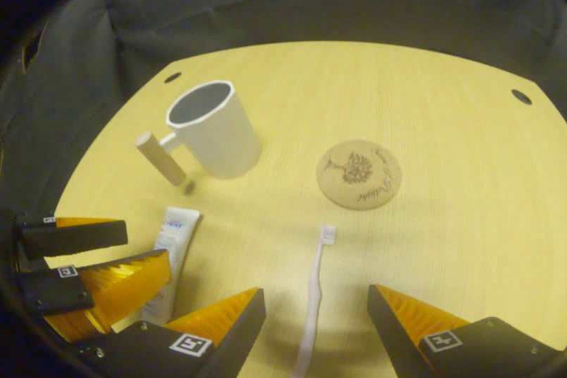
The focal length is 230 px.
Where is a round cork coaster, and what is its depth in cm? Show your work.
Location: (358, 170)
Opposite edges: (316, 175), (401, 175)
Size in pixels = 401 − 316 = 85 px
Actual size ≈ 10.0 cm
Distance from the camera = focal length × actual size ÷ size in pixels = 230 × 10.0 ÷ 85 = 27.1 cm
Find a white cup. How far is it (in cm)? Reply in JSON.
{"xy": [207, 120], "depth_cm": 18.8}
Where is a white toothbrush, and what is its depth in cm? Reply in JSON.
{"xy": [330, 232], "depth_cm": 23.0}
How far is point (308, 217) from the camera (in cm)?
24.5
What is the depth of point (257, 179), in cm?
28.2
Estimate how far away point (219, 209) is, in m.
0.27
